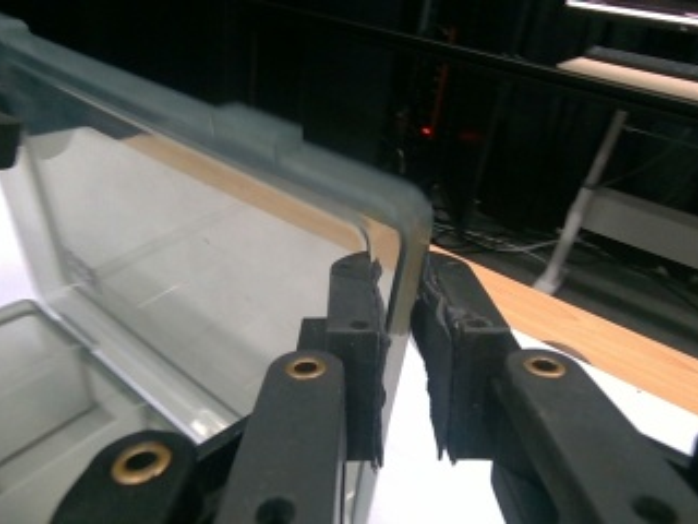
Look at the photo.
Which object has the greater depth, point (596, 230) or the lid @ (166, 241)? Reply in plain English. Point (596, 230), by depth.
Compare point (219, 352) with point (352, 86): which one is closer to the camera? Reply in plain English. Point (219, 352), by the look of it.
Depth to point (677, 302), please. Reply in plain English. Close to 170.4 cm.
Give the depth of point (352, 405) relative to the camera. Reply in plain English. It's about 7.5 cm away.
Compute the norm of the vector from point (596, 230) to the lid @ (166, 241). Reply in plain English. The distance is about 161.2 cm.
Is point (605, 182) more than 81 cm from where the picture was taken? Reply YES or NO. YES.
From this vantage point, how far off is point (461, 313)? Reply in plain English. It's roughly 8.0 cm from the lens.
